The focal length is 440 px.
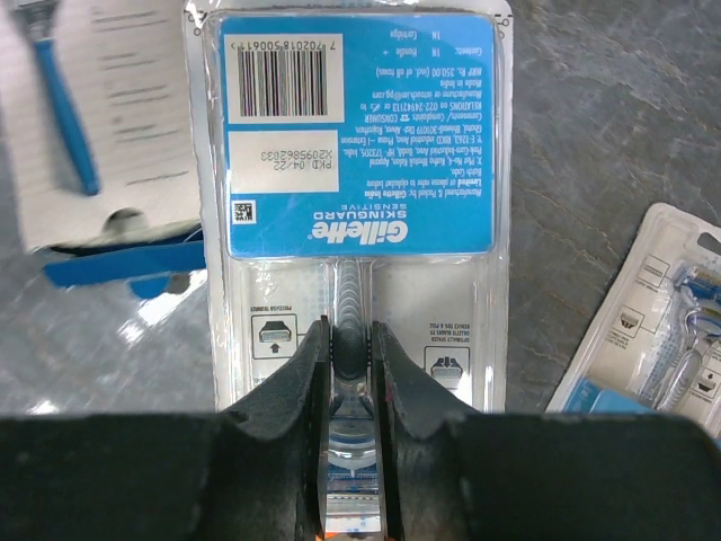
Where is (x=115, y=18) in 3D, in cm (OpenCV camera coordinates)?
(-13.2, -13.7, 23.6)

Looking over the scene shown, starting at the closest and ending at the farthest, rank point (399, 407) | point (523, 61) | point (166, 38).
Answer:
point (399, 407), point (166, 38), point (523, 61)

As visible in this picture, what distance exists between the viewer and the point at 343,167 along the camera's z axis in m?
0.129

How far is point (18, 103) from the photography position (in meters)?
0.238

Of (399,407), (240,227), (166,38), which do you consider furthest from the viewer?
(166,38)

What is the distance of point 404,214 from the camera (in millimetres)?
130

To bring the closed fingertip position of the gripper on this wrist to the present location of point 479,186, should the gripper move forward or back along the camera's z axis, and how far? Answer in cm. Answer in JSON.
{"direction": "back", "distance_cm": 1.9}

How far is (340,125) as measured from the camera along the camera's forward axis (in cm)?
12.8

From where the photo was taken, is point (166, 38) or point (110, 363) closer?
point (166, 38)

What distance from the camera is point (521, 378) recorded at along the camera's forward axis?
0.275 meters

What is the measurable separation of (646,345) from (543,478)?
0.294 meters

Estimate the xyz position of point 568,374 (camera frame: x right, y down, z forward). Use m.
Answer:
(0.131, 0.064, 0.273)

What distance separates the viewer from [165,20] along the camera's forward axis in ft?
0.776

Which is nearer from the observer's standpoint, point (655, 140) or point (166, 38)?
point (166, 38)

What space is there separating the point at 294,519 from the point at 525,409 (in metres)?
0.245

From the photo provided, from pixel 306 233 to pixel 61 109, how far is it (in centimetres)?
19.8

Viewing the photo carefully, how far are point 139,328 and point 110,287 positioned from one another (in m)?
0.031

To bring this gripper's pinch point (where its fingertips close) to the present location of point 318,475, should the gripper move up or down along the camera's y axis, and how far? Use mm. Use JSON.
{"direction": "down", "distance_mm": 18}

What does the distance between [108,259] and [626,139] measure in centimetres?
31.5

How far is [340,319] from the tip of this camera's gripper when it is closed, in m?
0.008

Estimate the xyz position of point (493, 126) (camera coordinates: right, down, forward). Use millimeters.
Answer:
(40, -42, 129)

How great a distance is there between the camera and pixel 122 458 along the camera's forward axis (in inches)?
1.25

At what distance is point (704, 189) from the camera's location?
0.269 m

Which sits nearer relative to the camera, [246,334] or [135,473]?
[135,473]

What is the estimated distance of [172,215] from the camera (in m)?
0.241

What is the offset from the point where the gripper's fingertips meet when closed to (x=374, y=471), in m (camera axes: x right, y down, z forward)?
(0.008, 0.050, 0.007)

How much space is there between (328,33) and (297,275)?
7.3 centimetres
